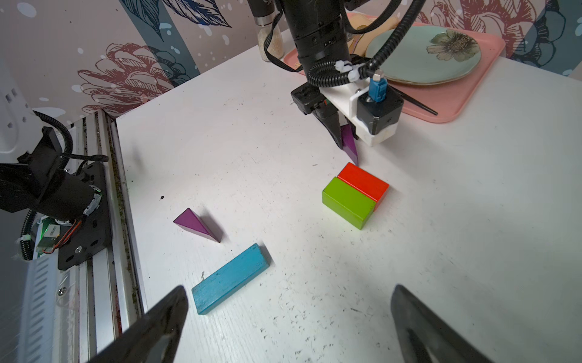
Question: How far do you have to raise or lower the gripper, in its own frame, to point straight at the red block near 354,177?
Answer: down by 2.9 centimetres

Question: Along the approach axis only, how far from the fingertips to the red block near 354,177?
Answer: 17.9 centimetres

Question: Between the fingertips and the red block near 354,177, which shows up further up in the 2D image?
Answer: the red block near 354,177

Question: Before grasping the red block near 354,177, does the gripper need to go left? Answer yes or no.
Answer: no

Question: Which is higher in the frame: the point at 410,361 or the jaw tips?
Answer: the jaw tips

